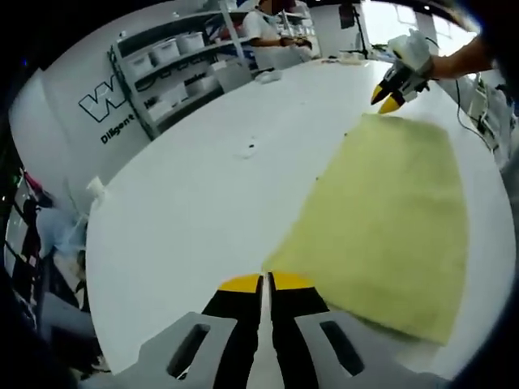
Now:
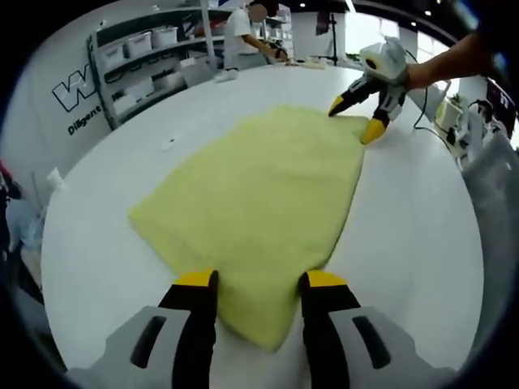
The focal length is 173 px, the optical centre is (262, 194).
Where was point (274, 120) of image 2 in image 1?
[352, 126]
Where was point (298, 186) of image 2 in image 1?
[401, 196]
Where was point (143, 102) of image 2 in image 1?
[180, 107]
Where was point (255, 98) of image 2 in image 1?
[317, 100]
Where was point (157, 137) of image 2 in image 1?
[225, 142]
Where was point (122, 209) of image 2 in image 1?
[210, 224]
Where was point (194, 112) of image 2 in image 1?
[256, 115]
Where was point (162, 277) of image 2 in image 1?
hidden
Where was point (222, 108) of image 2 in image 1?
[288, 111]
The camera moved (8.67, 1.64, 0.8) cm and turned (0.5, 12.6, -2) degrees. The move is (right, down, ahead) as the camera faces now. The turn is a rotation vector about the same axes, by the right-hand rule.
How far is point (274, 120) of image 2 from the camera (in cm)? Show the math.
Same point in image 1: (352, 126)
Lens distortion: too large to triangulate
Estimated depth ≈ 29.9 cm
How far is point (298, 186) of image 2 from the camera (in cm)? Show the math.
Same point in image 1: (401, 196)
Lens distortion: too large to triangulate
Estimated depth ≈ 17.5 cm
